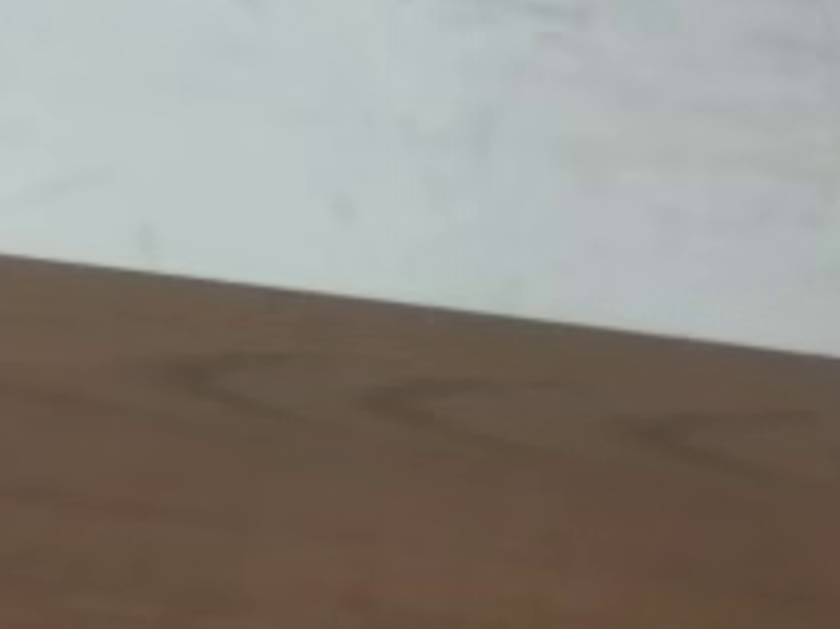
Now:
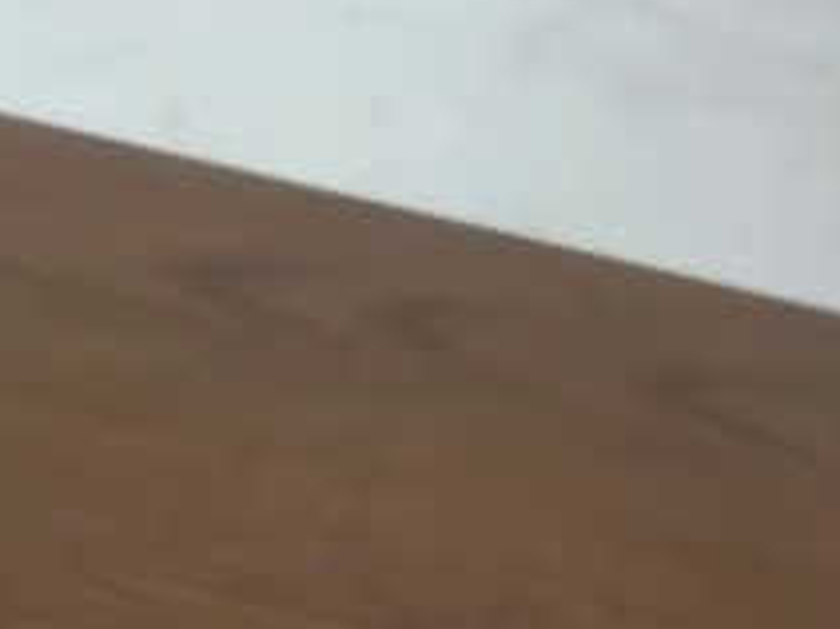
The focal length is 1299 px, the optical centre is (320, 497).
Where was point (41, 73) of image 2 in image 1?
[13, 208]
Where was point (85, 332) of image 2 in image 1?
[75, 435]
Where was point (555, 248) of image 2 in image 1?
[529, 323]
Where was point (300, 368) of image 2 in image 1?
[291, 449]
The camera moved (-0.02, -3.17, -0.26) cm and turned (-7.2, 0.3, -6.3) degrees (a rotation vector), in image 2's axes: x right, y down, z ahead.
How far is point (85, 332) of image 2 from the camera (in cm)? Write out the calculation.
Match in image 1: (75, 435)
Lens distortion: small
Without the rotation = (75, 435) rotated by (7.2, -0.3, 6.3) degrees = (82, 242)
Parallax in y = 242 - 332 = -90 px
Pixels from centre = 242 - 497 = -255 px
Depth = (focal length × move down - pixels from centre × move ahead) / parallax = (1299 × (-3.17) - (-255) × (-0.26)) / (-90) = (-4117.83 - 66.3) / (-90) = -4184.13 / (-90) = 46.5 cm
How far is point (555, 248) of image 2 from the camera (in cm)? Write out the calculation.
Match in image 1: (529, 323)
Lens distortion: small
Without the rotation = (529, 323) rotated by (7.2, -0.3, 6.3) degrees = (554, 178)
Parallax in y = 178 - 248 = -70 px
Pixels from centre = 178 - 497 = -319 px
Depth = (focal length × move down - pixels from centre × move ahead) / parallax = (1299 × (-3.17) - (-319) × (-0.26)) / (-70) = (-4117.83 - 82.94) / (-70) = -4200.77 / (-70) = 60.0 cm
